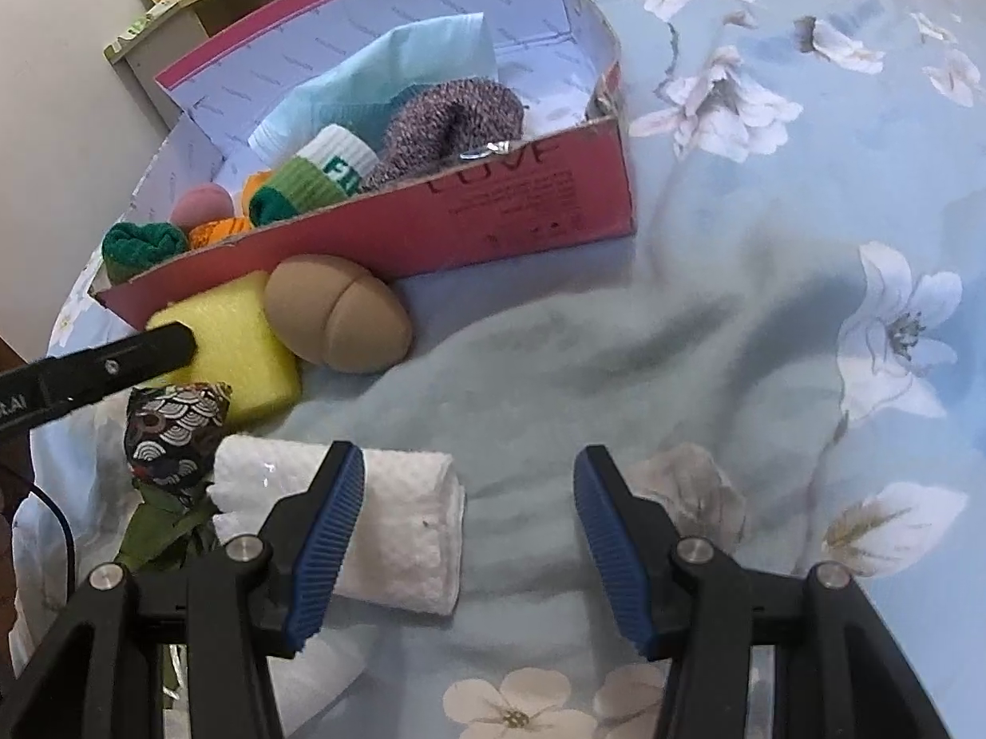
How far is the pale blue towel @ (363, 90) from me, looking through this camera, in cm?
Roughly 21 centimeters from the viewpoint.
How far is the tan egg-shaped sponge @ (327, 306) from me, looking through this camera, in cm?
Roughly 16 centimeters from the viewpoint.
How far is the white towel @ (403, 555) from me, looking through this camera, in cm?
Roughly 12 centimeters from the viewpoint.
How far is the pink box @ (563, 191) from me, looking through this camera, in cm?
Roughly 15 centimeters from the viewpoint.
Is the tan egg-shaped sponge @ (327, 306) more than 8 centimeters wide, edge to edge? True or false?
false
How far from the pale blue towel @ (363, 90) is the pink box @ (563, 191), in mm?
Around 114 millimeters.
